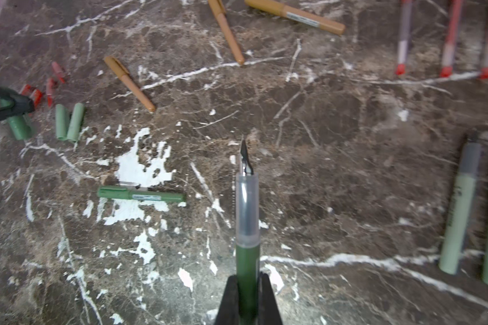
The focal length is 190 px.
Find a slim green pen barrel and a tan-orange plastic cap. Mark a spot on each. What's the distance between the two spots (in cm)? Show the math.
Slim green pen barrel: pixel (248, 234), depth ≈ 8.5 cm
Tan-orange plastic cap: pixel (257, 1), depth ≈ 25.5 cm
Difference across the image ≈ 22.9 cm
Depth difference = 25.5 − 8.5 = 17.0 cm
Distance = √(difference across the image² + depth difference²) = √(22.9² + 17.0²) = 28.5 cm
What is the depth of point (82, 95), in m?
0.332
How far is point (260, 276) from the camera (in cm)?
8.6
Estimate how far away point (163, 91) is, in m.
0.286
